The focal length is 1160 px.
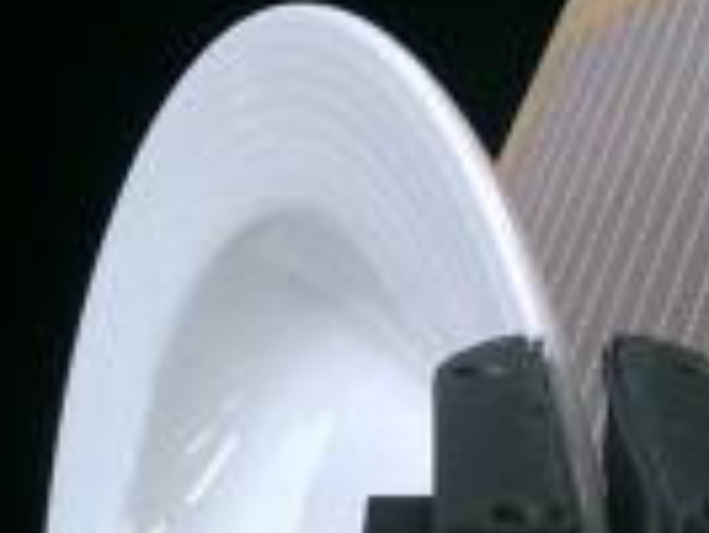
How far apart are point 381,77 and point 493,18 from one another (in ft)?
3.46

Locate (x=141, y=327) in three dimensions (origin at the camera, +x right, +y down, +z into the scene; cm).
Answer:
(-4.1, 1.2, 23.3)

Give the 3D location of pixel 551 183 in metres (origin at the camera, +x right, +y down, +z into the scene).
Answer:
(0.073, -0.030, 0.426)

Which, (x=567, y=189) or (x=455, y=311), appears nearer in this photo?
(x=455, y=311)

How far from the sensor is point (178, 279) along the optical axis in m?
0.22

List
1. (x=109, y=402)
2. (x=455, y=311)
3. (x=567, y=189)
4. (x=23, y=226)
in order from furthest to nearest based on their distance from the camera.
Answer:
(x=23, y=226)
(x=567, y=189)
(x=109, y=402)
(x=455, y=311)

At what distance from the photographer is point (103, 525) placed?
0.24 m

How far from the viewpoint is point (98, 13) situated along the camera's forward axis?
1.04 m

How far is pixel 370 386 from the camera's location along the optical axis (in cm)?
19.1

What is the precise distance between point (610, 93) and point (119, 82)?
27.62 inches

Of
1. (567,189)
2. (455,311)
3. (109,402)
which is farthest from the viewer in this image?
(567,189)

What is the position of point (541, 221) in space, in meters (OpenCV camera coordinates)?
(0.068, -0.016, 0.417)

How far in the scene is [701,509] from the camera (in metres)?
0.07

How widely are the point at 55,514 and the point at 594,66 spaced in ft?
0.91

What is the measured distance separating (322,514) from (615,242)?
0.634 feet

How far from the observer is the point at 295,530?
209 mm

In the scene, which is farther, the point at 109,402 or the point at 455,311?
the point at 109,402

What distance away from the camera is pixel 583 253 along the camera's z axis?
380mm

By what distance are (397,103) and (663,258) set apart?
0.706ft

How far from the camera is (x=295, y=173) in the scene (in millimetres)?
181

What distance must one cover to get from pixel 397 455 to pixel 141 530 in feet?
0.26

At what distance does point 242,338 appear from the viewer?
21.7 centimetres
